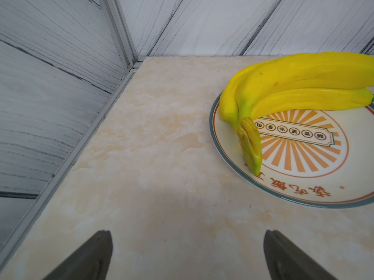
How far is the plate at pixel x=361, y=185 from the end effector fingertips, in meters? 0.180
